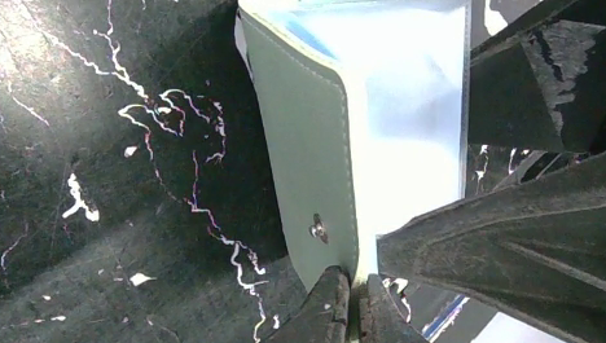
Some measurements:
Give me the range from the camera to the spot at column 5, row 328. 15.9 centimeters
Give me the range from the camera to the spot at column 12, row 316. 15.9 centimeters
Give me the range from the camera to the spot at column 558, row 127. 19.6 centimeters
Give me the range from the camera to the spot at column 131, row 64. 16.1 centimeters
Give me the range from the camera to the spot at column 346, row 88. 12.2 centimeters
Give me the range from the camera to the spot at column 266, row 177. 20.7 centimeters
